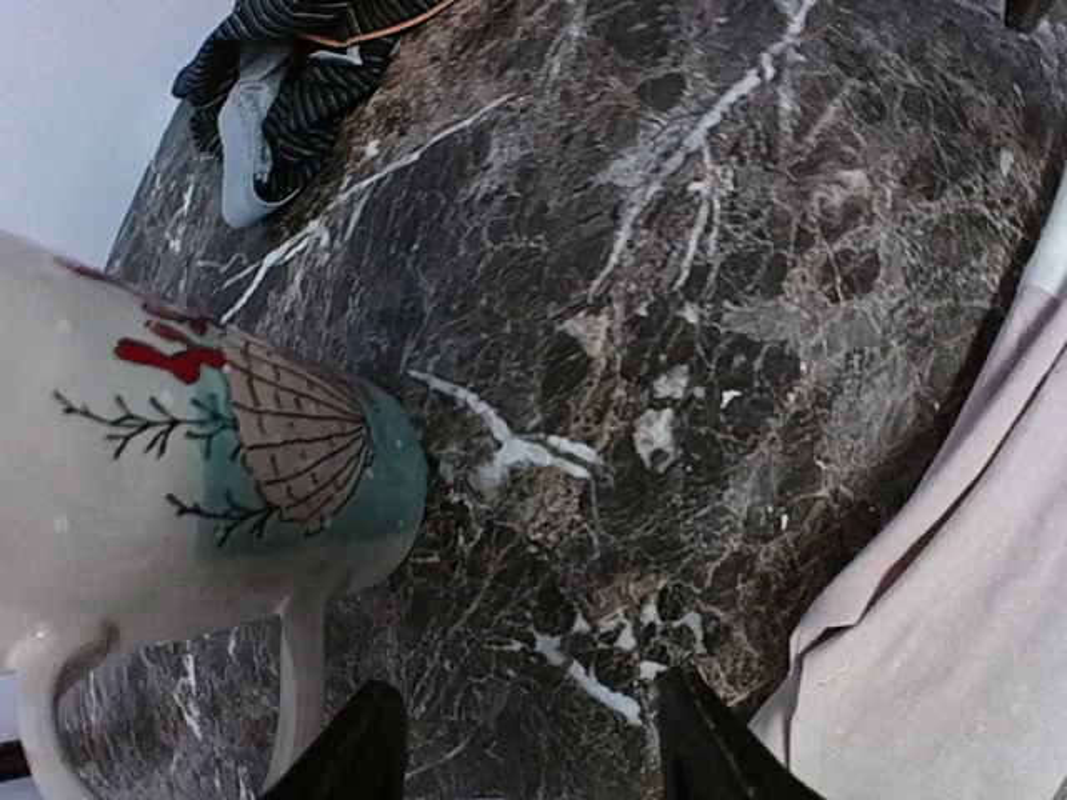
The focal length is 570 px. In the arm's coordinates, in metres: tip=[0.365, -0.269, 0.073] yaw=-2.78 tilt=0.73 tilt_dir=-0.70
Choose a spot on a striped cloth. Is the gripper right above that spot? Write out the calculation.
Striped cloth: pixel (324, 87)
Going straight down, the gripper lands at: (619, 639)
Offset right in the image ≈ -0.108 m
Offset up in the image ≈ 0.212 m
Image right, in the arm's axes = (cos(yaw), sin(yaw)) = (cos(-2.78), sin(-2.78)) = (-0.935, -0.354)
Image up, in the arm's axes = (-sin(yaw), cos(yaw)) = (0.354, -0.935)
Move = offset right × image right + offset up × image up = -0.108 × (-0.935, -0.354) + 0.212 × (0.354, -0.935) = (0.176, -0.160) m
Goal = tip + move = (0.365, -0.269) + (0.176, -0.160) = (0.541, -0.429) m
Distance to move = √(0.176² + (-0.160)²) = 0.238 m
Lined up (within 0.02 m)? 0.238 ≥ 0.02, so no
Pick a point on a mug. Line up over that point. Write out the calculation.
Mug: pixel (202, 482)
Going straight down, the gripper lands at: (619, 639)
Offset right in the image ≈ -0.053 m
Offset up in the image ≈ 0.040 m
Image right, in the arm's axes = (cos(yaw), sin(yaw)) = (cos(-2.78), sin(-2.78)) = (-0.935, -0.354)
Image up, in the arm's axes = (-sin(yaw), cos(yaw)) = (0.354, -0.935)
Move = offset right × image right + offset up × image up = -0.053 × (-0.935, -0.354) + 0.040 × (0.354, -0.935) = (0.064, -0.019) m
Goal = tip + move = (0.365, -0.269) + (0.064, -0.019) = (0.429, -0.288) m
Distance to move = √(0.064² + (-0.019)²) = 0.067 m
Lined up to begin with (within 0.02 m)? 0.067 ≥ 0.02, so no
